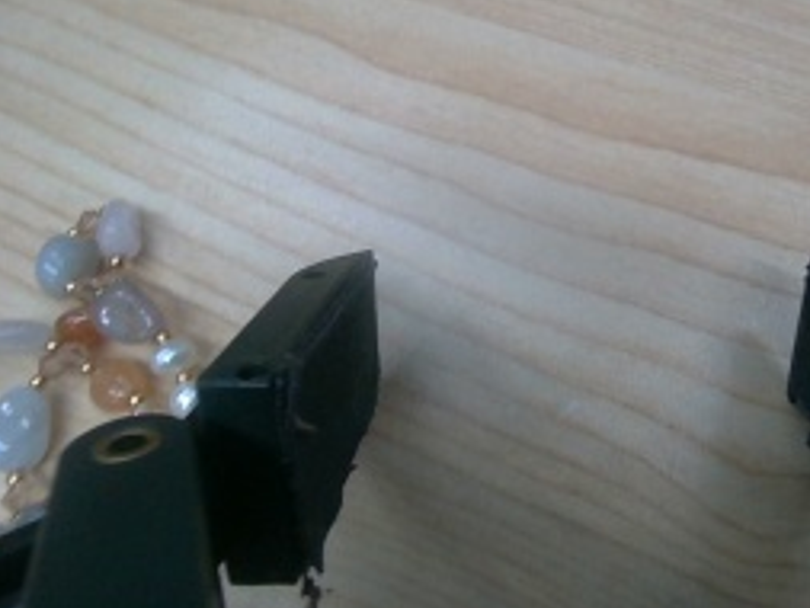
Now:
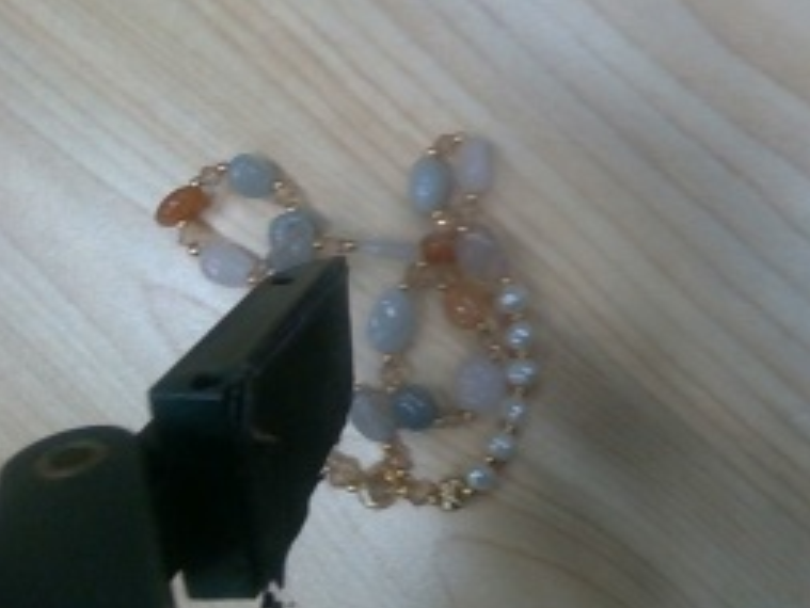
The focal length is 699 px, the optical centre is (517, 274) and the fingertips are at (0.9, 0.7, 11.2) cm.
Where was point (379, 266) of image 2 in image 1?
out of view
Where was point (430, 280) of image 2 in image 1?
[68, 363]
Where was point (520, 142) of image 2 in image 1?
[183, 203]
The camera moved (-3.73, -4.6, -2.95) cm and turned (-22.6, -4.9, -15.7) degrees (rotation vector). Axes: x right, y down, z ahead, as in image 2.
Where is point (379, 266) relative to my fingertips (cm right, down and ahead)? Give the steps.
Same point in image 1: out of view, so can't triangulate
Depth by eye ≈ 13.7 cm
Right of the camera = (x − centre x) × depth ÷ focal length = (379 − 517) × 13.7 ÷ 699 = -2.7 cm
Down from the camera = (y − centre y) × depth ÷ focal length = (266 − 274) × 13.7 ÷ 699 = -0.2 cm
From the fingertips = (right, down, depth) − fingertips = (-2.7, -0.2, 13.7) − (0.9, 0.7, 11.2) = (-3.6, -0.9, 2.5) cm
Would closing now pinch that exact spot? no
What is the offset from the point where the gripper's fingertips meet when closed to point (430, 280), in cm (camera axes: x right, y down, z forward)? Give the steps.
Same point in image 1: (68, 363)
Lens distortion: small
Corrected for the turn = (68, 363) rotated by (22.6, 4.9, 15.7) degrees = (155, -33)
Shift in y = -33 − 280 = -313 px
Pixels from centre = -33 − 274 = -307 px
Depth = (focal length × move down − pixels from centre × move ahead) ÷ shift = (699 × (-4.6) − (-307) × (-2.95)) ÷ (-313) = (-3215.4 − 905.65) ÷ (-313) = -4121.05 ÷ (-313) = 13.2 cm
Right of the camera = (x − centre x) × depth ÷ focal length = (430 − 517) × 13.2 ÷ 699 = -1.6 cm
Down from the camera = (y − centre y) × depth ÷ focal length = (280 − 274) × 13.2 ÷ 699 = 0.1 cm
From the fingertips = (right, down, depth) − fingertips = (-1.6, 0.1, 13.2) − (0.9, 0.7, 11.2) = (-2.5, -0.6, 2.0) cm
Would closing now pinch that exact spot? no
